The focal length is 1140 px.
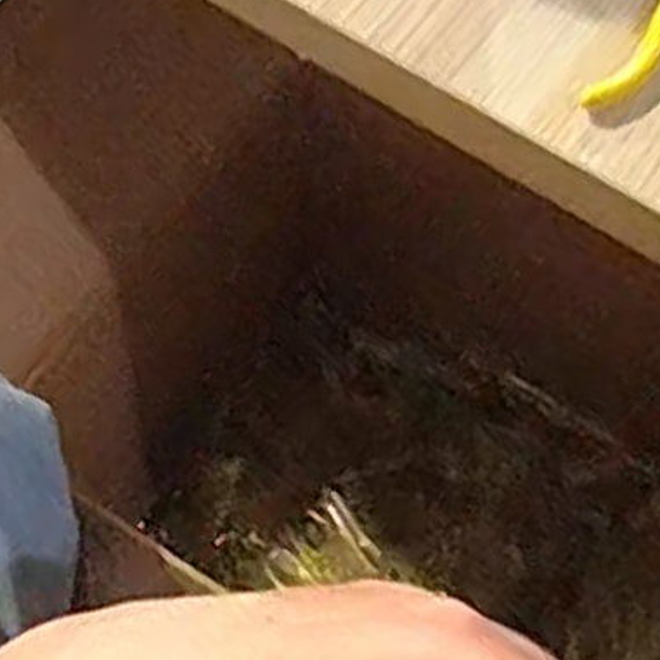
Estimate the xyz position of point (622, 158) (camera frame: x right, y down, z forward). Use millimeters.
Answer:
(98, -57, 378)

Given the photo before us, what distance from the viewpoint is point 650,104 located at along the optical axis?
388 mm

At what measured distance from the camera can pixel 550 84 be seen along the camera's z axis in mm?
391

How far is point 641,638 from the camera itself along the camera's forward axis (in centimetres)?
84.9

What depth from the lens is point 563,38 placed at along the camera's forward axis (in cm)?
40.1

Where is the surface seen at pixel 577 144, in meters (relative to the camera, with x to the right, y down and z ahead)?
(0.083, -0.062, 0.380)

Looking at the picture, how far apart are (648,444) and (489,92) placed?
1.831 feet

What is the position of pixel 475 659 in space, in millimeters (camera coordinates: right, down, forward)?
(34, 76, 270)

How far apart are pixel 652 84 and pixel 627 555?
554 mm

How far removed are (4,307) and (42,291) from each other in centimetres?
2.3

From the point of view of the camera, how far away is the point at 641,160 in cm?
37.9

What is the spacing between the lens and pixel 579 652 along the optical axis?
854 mm

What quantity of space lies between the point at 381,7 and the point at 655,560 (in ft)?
1.916

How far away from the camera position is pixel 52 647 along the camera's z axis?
11.18 inches

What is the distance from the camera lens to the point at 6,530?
19.79 inches

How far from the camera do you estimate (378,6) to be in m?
0.407
